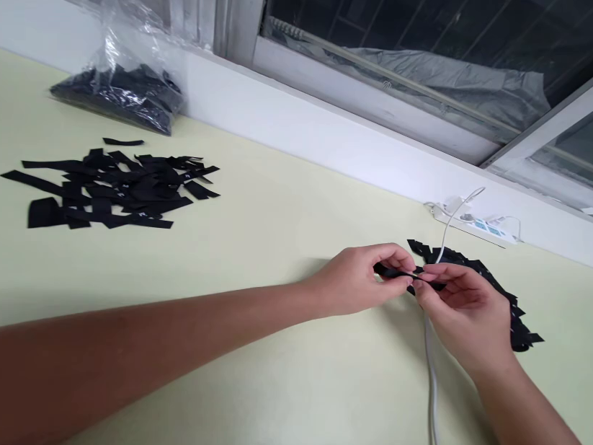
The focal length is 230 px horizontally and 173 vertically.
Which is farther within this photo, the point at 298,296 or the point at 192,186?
the point at 192,186

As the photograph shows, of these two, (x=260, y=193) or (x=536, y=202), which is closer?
(x=260, y=193)

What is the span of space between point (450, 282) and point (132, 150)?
503 millimetres

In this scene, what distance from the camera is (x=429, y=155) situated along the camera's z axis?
0.47 m

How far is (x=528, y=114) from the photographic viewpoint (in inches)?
20.82

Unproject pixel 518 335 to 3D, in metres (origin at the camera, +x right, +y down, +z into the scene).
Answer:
(0.342, 0.232, 0.302)

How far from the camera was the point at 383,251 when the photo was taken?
229mm

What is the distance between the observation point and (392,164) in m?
0.51

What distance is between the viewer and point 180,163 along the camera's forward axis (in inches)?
15.56

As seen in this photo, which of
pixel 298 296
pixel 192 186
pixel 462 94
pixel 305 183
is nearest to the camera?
pixel 298 296

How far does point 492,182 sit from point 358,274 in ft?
1.64

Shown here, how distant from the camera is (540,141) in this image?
41.4cm

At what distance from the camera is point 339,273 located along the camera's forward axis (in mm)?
220

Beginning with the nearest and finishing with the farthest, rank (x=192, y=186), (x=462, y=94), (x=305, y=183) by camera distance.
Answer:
(x=192, y=186)
(x=305, y=183)
(x=462, y=94)

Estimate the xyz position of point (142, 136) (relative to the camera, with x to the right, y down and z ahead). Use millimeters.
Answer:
(-245, -188, 428)

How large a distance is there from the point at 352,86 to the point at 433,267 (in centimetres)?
53.2

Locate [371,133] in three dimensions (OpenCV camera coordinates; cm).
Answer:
(16.1, -25.3, 47.1)

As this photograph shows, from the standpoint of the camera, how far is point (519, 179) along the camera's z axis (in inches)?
19.40

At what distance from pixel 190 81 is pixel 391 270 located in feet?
1.92

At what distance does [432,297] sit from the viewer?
0.706 ft

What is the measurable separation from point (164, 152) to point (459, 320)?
50.0 centimetres

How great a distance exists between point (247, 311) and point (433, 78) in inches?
32.32
